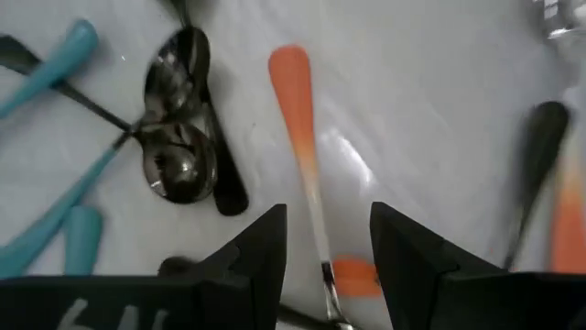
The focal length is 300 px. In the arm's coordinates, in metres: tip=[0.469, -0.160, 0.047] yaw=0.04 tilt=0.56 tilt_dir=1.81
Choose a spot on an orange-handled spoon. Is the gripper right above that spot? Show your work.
Orange-handled spoon: at (300, 137)
Spot straight below the gripper: (327, 219)
Error right in the picture ≈ -0.013 m
Error up in the picture ≈ 0.043 m
Picture right, in the arm's axes = (cos(yaw), sin(yaw)) = (cos(0.04), sin(0.04)) = (0.999, 0.040)
Picture up, in the arm's axes = (-sin(yaw), cos(yaw)) = (-0.040, 0.999)
Move = error right × picture right + error up × picture up = -0.013 × (0.999, 0.040) + 0.043 × (-0.040, 0.999) = (-0.015, 0.042) m
Goal = tip + move = (0.469, -0.160) + (-0.015, 0.042) = (0.454, -0.118) m
Length of the move = √((-0.015)² + 0.042²) = 0.045 m
Lined up (within 0.02 m)? 0.045 ≥ 0.02, so no
